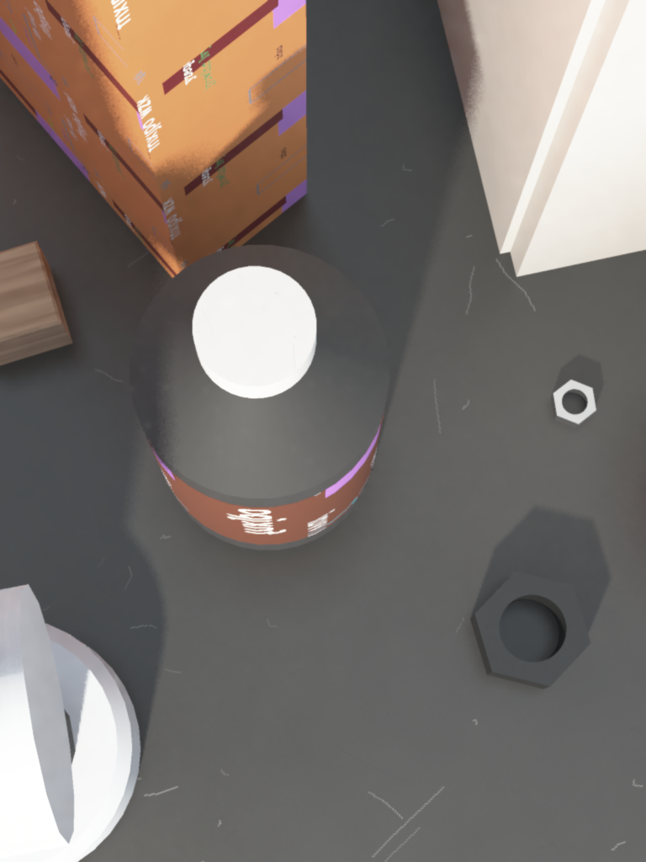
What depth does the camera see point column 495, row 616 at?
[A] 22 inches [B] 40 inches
[A] 22 inches
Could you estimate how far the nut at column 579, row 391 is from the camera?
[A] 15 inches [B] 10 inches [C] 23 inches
[C] 23 inches
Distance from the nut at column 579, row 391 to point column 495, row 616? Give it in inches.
3 inches
